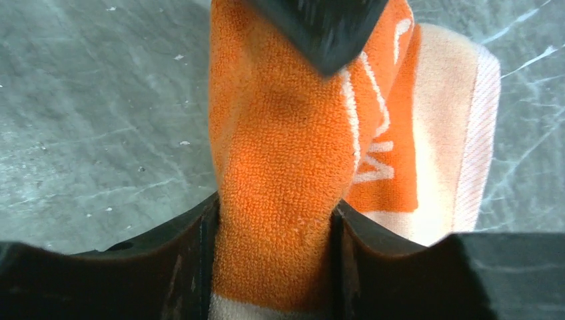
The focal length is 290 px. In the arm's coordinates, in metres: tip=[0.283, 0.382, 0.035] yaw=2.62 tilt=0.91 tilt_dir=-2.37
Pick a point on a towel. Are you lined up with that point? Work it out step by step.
Towel: at (371, 137)
Going straight down, the gripper lands at: (276, 194)
Error right in the picture ≈ 0.025 m
Error up in the picture ≈ 0.027 m
Picture right, in the arm's axes = (cos(yaw), sin(yaw)) = (cos(2.62), sin(2.62)) = (-0.867, 0.498)
Picture up, in the arm's axes = (-sin(yaw), cos(yaw)) = (-0.498, -0.867)
Move = error right × picture right + error up × picture up = 0.025 × (-0.867, 0.498) + 0.027 × (-0.498, -0.867) = (-0.035, -0.011) m
New position = tip + move = (0.283, 0.382) + (-0.035, -0.011) = (0.248, 0.371) m
Length of the move = √((-0.035)² + (-0.011)²) = 0.037 m
Lined up (within 0.02 m)? 0.037 ≥ 0.02, so no
